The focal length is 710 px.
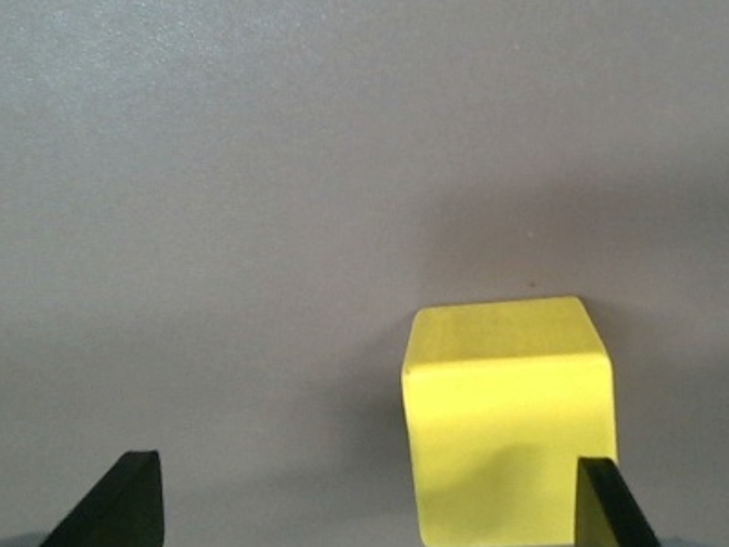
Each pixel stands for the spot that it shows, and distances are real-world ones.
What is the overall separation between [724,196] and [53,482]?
0.23 metres

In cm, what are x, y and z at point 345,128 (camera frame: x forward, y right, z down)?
(20.4, -0.5, -4.2)

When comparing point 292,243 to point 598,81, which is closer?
point 598,81

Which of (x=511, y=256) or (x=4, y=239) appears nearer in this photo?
(x=511, y=256)

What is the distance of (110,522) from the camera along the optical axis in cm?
13.3

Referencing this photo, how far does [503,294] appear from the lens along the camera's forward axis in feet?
0.69

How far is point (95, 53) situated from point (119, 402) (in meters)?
0.11

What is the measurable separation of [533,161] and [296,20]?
7.9cm

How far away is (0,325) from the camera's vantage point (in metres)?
0.24

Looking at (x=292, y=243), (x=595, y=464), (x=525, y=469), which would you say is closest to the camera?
(x=595, y=464)

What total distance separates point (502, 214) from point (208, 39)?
0.10m

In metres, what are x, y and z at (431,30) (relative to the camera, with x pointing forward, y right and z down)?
(0.193, 0.019, -0.069)

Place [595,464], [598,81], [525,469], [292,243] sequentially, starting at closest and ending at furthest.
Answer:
[595,464] < [525,469] < [598,81] < [292,243]

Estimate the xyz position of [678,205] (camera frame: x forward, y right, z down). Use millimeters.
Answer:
(195, 90, -20)

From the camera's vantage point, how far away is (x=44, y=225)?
0.740 feet

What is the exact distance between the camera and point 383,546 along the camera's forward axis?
0.24 metres

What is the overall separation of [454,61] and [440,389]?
0.09 m

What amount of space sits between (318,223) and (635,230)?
0.305 feet

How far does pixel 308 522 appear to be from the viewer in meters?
0.24

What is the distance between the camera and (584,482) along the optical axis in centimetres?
14.0

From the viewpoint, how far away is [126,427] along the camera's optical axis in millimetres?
239

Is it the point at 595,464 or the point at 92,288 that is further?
the point at 92,288

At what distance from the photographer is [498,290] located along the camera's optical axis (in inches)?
8.24
